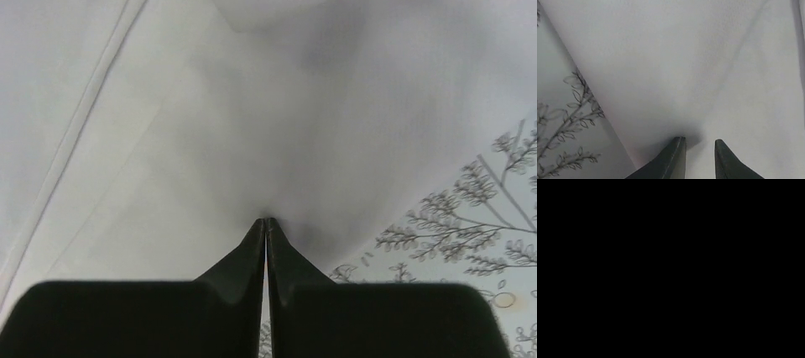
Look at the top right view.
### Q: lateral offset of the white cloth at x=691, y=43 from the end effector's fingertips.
Left by 3 millimetres.

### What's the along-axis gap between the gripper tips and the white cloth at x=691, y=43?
27 millimetres.

